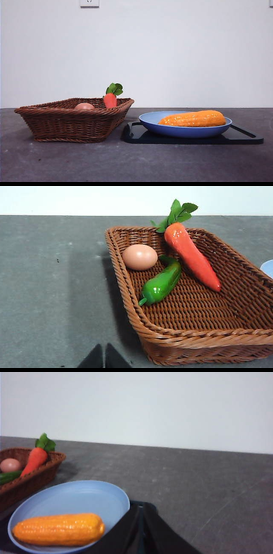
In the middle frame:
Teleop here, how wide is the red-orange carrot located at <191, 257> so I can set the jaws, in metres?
Around 0.03 metres.

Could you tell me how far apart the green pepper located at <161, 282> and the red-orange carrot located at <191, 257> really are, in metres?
Around 0.10 metres.

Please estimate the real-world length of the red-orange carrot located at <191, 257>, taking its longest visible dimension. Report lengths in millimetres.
Around 132 millimetres.

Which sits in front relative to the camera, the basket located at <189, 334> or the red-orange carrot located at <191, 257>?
The basket.

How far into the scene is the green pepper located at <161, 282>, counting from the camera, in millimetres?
Around 337 millimetres.

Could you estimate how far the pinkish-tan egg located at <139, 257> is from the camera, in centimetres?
Around 40 centimetres.

